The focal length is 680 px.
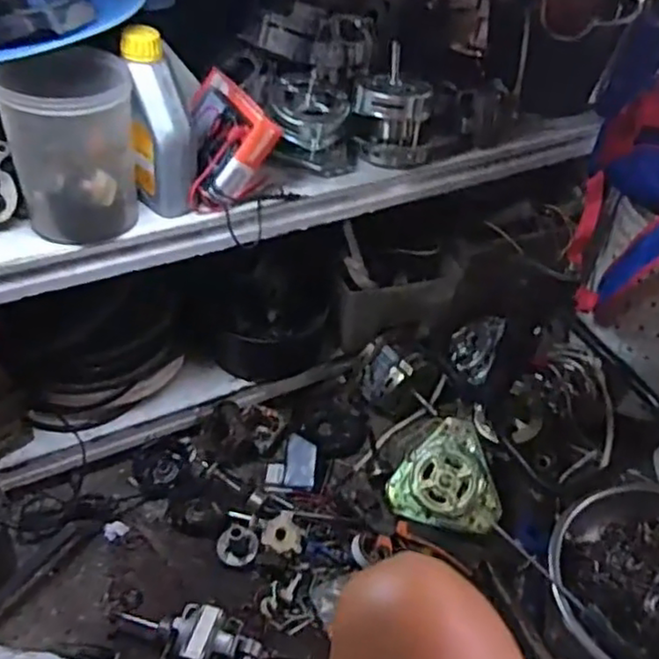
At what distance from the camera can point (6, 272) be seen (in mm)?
783

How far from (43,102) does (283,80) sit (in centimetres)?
36.0

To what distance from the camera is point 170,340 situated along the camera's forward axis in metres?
1.112

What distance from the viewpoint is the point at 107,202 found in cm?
79.2

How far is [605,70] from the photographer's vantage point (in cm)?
114.6

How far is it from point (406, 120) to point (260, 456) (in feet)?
1.844

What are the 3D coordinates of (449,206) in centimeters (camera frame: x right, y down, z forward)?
(21.1, -21.6, 120.6)

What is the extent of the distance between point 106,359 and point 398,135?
55.0 cm

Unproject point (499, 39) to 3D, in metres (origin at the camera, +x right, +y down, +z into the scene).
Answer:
(0.282, -0.481, 1.147)

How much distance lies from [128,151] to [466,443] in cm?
62.1

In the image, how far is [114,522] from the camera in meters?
1.002

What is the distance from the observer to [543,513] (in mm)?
1025

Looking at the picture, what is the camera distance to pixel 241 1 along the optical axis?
1057 mm

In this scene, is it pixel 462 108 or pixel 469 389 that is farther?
pixel 469 389

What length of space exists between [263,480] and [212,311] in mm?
292

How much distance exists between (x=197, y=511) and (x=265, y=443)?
0.522 ft

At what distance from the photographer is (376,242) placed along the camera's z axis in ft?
3.880

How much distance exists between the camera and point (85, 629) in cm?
91.2

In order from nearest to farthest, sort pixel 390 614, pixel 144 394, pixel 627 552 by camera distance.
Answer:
pixel 390 614 < pixel 627 552 < pixel 144 394

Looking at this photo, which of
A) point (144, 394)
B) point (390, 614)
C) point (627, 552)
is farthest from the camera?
point (144, 394)

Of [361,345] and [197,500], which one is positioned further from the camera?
[361,345]

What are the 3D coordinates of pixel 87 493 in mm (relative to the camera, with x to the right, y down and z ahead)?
(-355, 241, 997)
